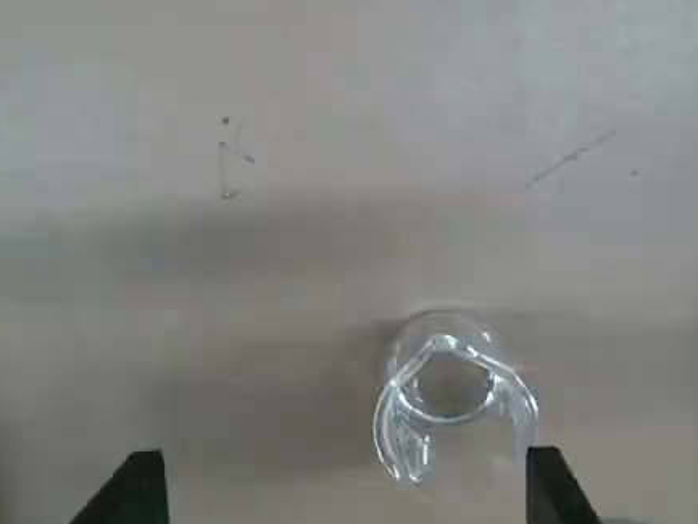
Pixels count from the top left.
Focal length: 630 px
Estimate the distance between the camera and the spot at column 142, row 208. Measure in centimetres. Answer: 25.0
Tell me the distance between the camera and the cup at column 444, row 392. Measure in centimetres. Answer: 25.2
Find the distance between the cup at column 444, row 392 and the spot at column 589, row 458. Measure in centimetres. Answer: 6.5
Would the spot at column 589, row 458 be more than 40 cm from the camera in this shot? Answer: nope
